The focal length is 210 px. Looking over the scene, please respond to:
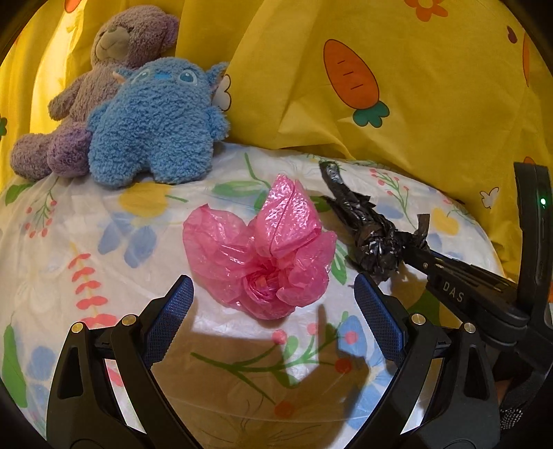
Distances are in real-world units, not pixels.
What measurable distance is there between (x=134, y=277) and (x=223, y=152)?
206 mm

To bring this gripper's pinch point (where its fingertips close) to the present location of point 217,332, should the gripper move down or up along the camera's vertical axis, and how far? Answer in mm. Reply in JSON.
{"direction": "down", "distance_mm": 42}

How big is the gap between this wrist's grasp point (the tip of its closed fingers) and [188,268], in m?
0.07

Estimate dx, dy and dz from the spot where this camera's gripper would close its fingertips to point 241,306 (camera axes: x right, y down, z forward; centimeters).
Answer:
(-2.2, 2.5, 0.5)

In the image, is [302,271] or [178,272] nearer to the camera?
[302,271]

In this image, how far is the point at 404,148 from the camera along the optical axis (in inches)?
12.14

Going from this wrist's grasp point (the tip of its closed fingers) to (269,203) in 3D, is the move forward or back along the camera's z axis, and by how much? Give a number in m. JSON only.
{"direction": "back", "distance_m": 0.050}

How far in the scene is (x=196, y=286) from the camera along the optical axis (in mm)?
149

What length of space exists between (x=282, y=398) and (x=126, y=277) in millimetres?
147

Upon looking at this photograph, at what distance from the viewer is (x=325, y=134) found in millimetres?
305

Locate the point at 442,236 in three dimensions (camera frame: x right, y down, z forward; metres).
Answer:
(0.267, 0.027, 0.253)

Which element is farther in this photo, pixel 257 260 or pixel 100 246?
pixel 100 246

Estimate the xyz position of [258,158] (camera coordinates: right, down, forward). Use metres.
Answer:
(-0.021, -0.085, 0.284)

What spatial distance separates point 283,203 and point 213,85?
0.895 feet

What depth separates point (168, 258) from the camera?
0.16 m

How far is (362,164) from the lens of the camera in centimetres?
34.0

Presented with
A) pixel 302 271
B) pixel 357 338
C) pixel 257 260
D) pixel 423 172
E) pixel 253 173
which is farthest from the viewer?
pixel 423 172

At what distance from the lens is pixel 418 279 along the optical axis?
0.625 feet

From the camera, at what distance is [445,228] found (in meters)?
0.26

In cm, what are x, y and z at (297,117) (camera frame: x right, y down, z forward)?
(3.3, -14.2, 26.6)

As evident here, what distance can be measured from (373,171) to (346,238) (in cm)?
16.7

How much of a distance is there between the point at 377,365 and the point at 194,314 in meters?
0.14

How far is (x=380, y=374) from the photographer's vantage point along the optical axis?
0.372ft

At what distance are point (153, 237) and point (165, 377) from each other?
0.12 meters

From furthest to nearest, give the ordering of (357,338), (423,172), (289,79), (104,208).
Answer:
(423,172)
(289,79)
(104,208)
(357,338)

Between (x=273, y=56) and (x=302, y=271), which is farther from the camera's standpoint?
(x=273, y=56)

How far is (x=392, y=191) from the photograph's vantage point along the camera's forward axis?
29.1cm
